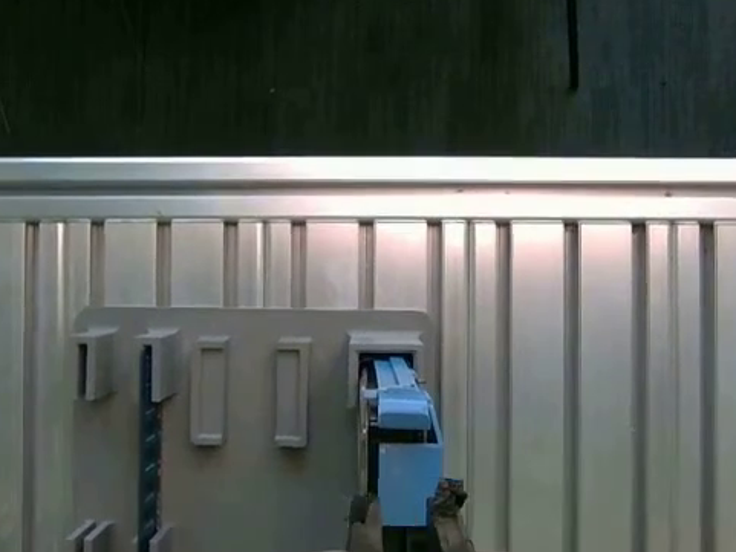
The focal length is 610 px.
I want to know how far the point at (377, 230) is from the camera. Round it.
35 cm.
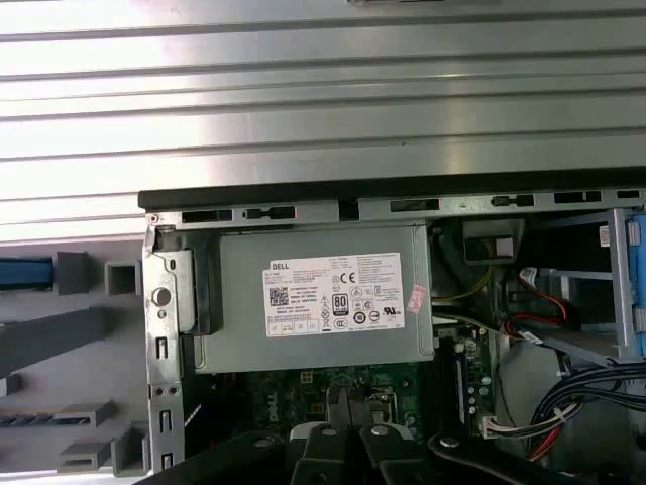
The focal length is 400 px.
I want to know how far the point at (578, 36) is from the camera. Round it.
39 cm.
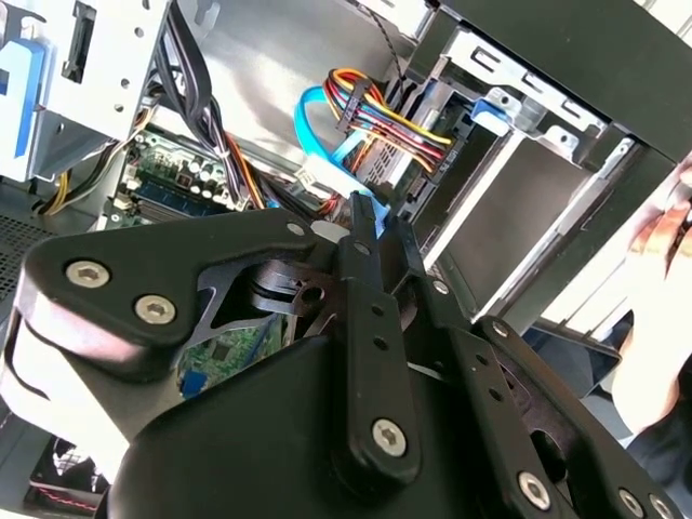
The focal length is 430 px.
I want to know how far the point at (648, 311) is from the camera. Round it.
44 cm.
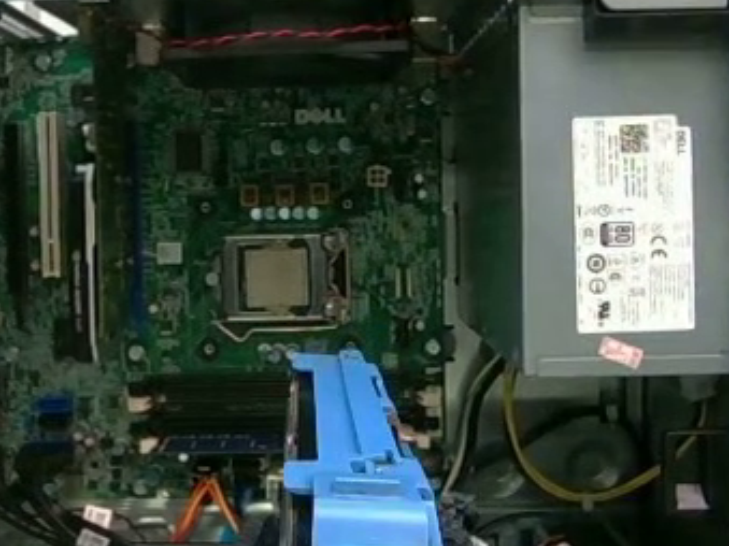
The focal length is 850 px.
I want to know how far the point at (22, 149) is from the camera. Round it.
43 cm.
